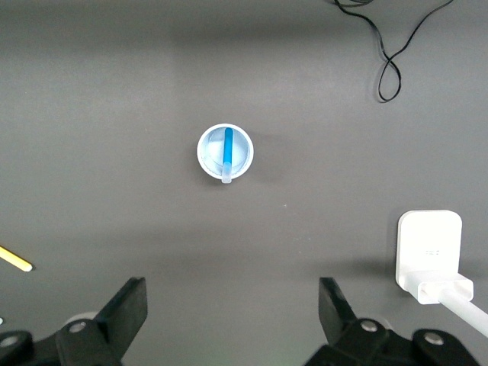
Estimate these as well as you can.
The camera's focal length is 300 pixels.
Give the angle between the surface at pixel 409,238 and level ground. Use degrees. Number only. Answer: 2
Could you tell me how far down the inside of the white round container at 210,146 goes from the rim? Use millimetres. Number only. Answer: 90
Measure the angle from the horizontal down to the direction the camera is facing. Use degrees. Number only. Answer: 80
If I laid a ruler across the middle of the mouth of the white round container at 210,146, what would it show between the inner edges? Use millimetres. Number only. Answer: 82
